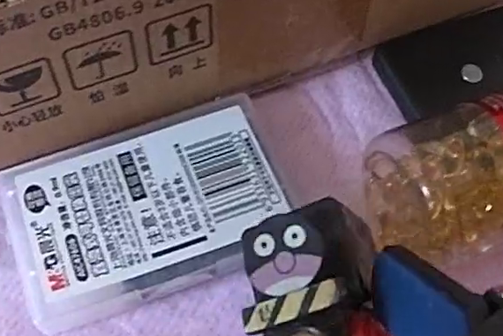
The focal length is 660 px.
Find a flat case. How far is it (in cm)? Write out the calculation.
Position in the image: (148, 210)
Edges: (15, 257), (276, 173)
Apparent size = sqrt((276 - 15)^2 + (257 - 173)^2) = 274 px
True size ≈ 8.4 cm
Depth = focal length * true size / apparent size = 660 * 8.4 / 274 = 20.2 cm
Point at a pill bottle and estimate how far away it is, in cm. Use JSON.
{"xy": [501, 174], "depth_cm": 15.9}
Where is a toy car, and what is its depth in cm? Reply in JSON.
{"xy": [311, 307], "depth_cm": 12.5}
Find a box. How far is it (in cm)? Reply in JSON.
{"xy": [263, 33], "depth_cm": 20.2}
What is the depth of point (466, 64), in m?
0.22
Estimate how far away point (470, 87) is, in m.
0.22
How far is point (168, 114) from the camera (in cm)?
21.9
